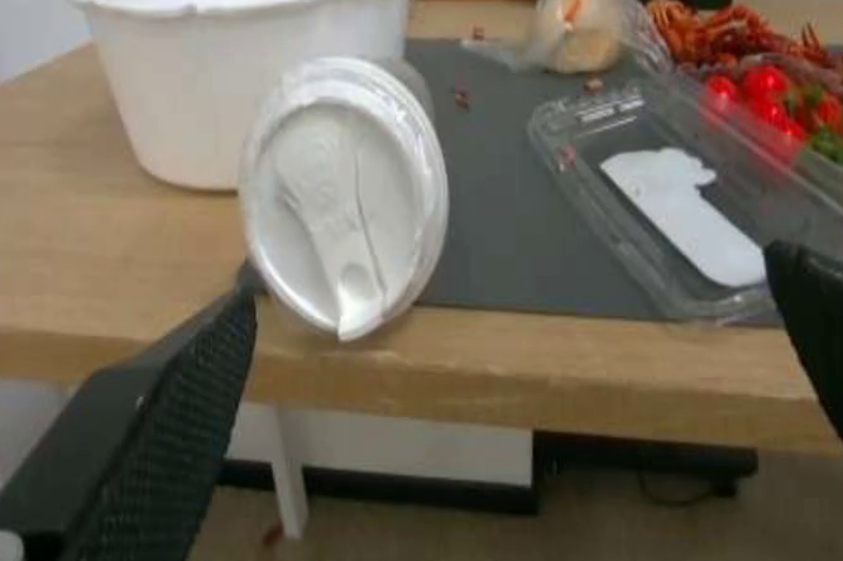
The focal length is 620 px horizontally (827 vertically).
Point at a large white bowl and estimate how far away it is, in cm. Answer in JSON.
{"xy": [200, 27], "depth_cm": 32.9}
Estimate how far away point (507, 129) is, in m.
0.450
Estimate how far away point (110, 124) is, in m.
0.489
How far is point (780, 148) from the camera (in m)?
0.336
